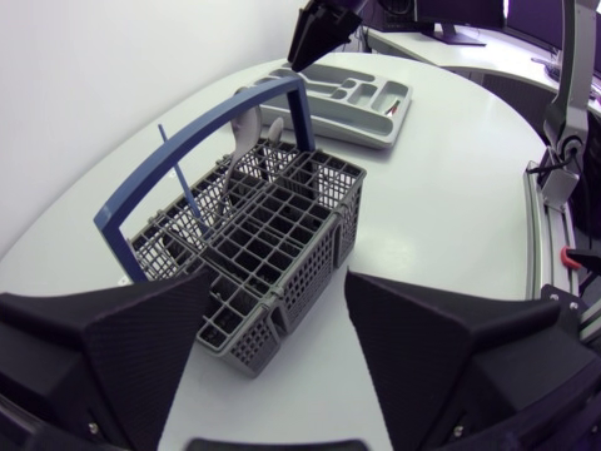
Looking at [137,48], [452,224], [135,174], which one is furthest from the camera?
[137,48]

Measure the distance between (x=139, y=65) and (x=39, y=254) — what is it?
52.6 centimetres

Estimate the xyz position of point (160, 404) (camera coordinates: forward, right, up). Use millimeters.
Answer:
(64, -39, -54)

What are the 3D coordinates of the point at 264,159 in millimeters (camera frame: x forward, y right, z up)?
(298, -38, 71)

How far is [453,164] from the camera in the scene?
45.4 centimetres

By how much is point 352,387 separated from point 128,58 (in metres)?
0.804

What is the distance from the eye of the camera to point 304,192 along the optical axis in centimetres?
27.2

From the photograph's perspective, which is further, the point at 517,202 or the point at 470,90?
the point at 470,90

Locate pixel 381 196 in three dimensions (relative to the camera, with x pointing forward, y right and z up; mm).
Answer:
(418, 123, 43)

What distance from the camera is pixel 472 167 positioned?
17.59 inches

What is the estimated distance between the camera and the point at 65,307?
42 millimetres

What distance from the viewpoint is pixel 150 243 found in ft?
0.763

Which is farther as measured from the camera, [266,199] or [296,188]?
[296,188]

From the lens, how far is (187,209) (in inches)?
10.15

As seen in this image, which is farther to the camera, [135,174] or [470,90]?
[470,90]

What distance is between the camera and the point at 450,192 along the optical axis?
1.350 ft

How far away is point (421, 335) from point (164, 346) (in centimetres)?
6.7

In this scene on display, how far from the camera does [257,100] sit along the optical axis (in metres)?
0.199

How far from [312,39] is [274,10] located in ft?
2.940

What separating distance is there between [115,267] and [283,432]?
0.328 meters

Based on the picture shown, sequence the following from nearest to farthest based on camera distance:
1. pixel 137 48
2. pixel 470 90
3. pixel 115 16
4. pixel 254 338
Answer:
pixel 254 338
pixel 115 16
pixel 137 48
pixel 470 90

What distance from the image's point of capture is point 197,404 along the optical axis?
24.4 cm

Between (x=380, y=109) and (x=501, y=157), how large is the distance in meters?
0.289
